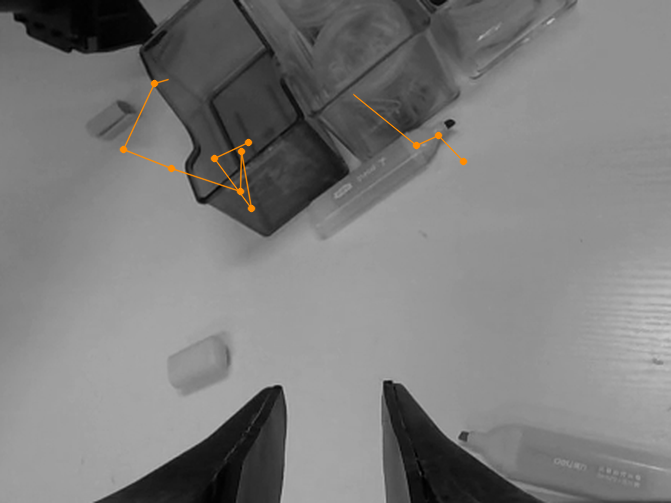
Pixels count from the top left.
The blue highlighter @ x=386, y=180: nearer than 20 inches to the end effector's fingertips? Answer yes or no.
Yes
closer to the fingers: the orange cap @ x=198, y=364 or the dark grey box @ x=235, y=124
The orange cap
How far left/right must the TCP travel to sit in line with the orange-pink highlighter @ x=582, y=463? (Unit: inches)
4.2 inches to the right
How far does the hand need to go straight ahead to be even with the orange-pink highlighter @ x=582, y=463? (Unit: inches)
~1.6 inches
